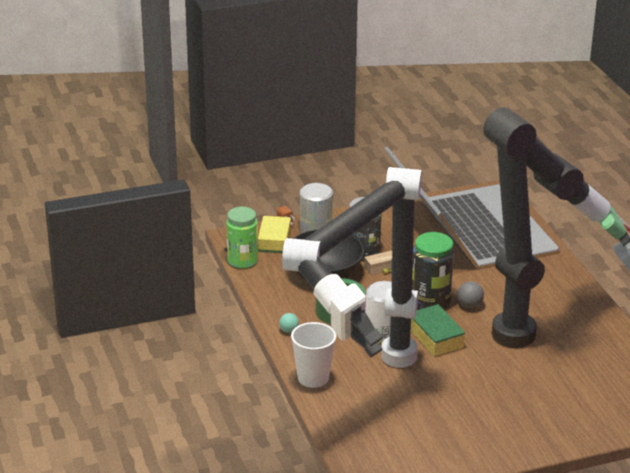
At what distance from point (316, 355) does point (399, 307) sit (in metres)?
0.190

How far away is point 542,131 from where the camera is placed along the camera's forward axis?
5.858 m

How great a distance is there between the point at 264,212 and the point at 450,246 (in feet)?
7.261

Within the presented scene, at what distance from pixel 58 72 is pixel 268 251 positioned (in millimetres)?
3027

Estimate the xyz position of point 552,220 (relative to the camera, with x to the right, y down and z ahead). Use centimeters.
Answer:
(81.6, -5.5, 532.2)

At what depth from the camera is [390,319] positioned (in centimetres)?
312.6

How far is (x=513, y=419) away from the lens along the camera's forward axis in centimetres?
296.0

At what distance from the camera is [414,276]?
3.231m

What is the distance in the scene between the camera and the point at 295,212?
17.569ft

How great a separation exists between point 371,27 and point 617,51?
982 mm

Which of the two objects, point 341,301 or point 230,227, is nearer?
point 341,301

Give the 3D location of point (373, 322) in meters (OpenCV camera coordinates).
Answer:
(0.119, 0.173, 3.136)

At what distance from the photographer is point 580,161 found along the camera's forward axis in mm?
5668

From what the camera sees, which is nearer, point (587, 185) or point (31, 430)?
point (587, 185)

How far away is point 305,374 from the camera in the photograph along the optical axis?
302.3 cm

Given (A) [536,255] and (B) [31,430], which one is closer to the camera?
(A) [536,255]

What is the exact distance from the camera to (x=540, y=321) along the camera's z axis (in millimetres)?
3232
